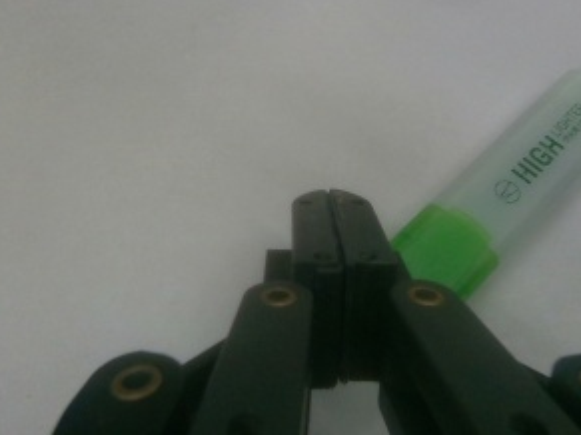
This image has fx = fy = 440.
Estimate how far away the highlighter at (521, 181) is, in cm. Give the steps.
Physical span ≈ 2.3 cm
Endpoints: (487, 148), (544, 204)
Span in pixels = √((544 − 487)² + (204 − 148)²) = 80 px
Depth = focal length × physical span / span in pixels = 440 × 2.3 / 80 = 12.6 cm
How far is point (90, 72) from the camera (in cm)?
15.8
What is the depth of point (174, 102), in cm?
15.2
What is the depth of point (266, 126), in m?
0.147
